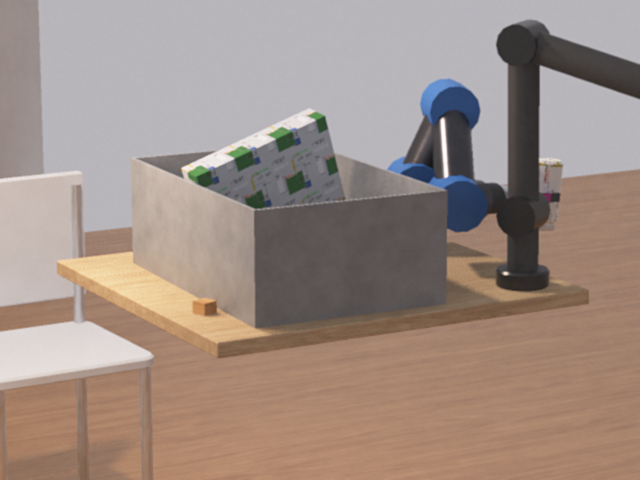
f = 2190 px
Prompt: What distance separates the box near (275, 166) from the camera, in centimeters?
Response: 429

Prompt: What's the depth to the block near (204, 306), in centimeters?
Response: 408

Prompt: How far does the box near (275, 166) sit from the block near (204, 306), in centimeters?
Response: 36

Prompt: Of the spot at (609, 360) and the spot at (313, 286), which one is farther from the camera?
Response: spot at (609, 360)

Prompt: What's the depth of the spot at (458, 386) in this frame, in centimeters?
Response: 667

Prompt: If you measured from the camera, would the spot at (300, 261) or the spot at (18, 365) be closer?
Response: spot at (300, 261)

